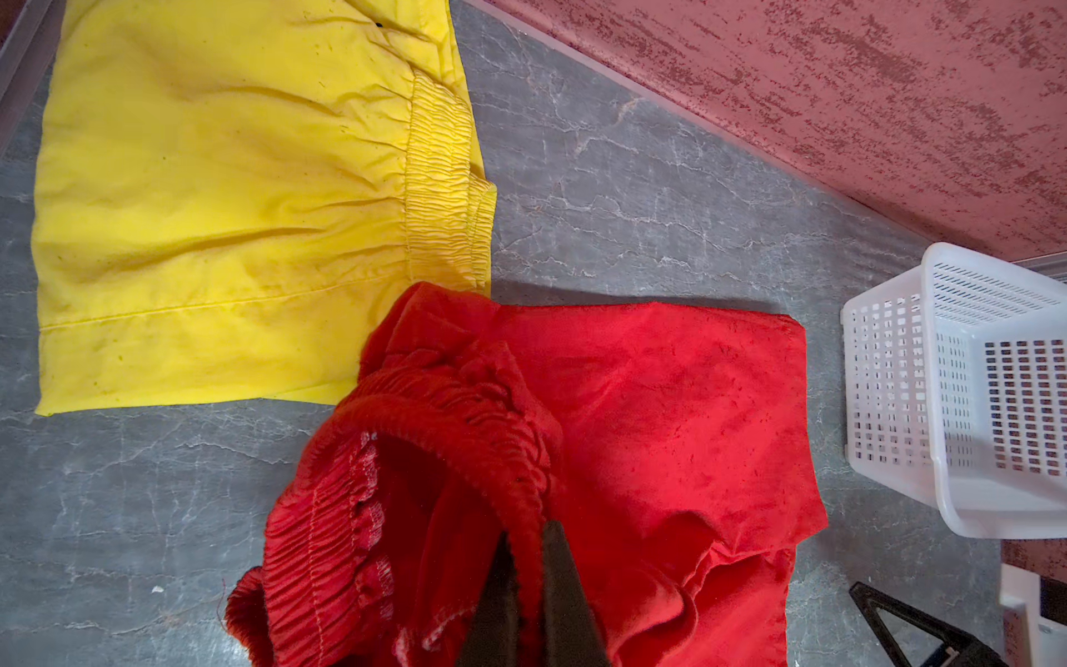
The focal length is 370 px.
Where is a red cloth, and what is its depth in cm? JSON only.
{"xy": [620, 420], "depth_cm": 30.2}
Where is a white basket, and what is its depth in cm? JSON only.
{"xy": [957, 332], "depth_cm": 54.1}
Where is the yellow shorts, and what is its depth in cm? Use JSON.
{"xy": [261, 179], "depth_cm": 24.2}
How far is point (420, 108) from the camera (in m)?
0.282
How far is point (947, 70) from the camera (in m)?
0.349
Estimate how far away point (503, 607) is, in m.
0.068
